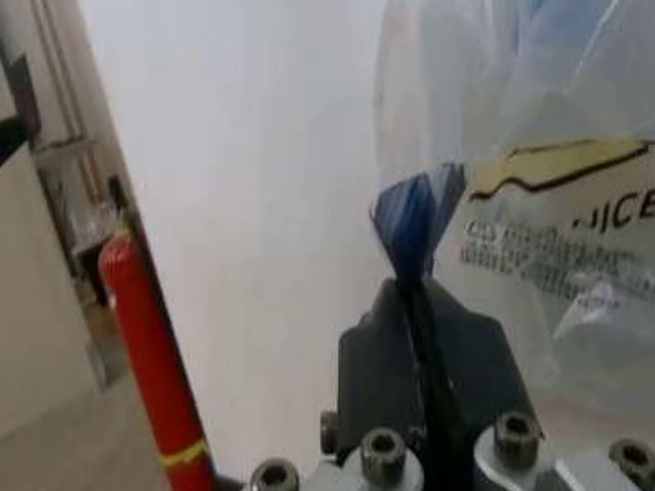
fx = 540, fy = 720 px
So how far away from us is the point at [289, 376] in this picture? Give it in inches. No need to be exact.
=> About 32 inches.
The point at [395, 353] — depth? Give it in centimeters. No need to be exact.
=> About 12 centimeters.
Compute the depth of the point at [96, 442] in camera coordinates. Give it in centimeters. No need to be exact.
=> About 153 centimeters.
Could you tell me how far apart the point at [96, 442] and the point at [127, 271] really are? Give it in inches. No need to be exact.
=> About 28 inches.
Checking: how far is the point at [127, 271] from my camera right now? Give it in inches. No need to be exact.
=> About 39 inches.
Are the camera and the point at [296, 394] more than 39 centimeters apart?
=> Yes.
